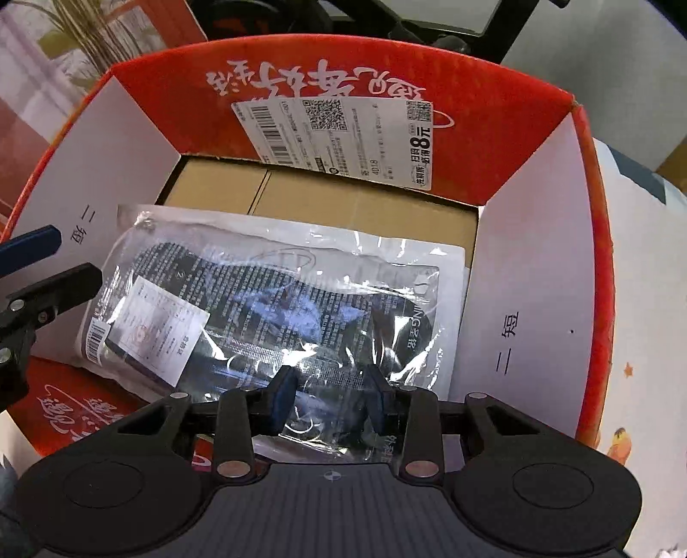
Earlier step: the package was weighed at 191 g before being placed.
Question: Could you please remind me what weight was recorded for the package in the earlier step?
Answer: The recorded weight was 191 g.

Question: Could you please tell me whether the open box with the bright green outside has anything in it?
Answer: The open box is actually red on the outside, and it does have a plastic-wrapped package in it.

Question: What distance is the point located at x=597, y=240 from the camera at? Report lengths in millimeters.
Answer: 83 mm

Question: Range to the spot at x=389, y=87? Report lengths in millimeters.
Answer: 138 mm

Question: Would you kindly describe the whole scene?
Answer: A black gripper reaches over an open box that holds a dark package in clear, shiny plastic with a white label on it. The box's side flaps are white inside with some Chinese characters, and brown cardboard shows behind the package. A white surface is visible to the right, with a few small orange marks on it.

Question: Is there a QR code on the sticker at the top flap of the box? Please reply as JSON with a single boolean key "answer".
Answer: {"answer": true}

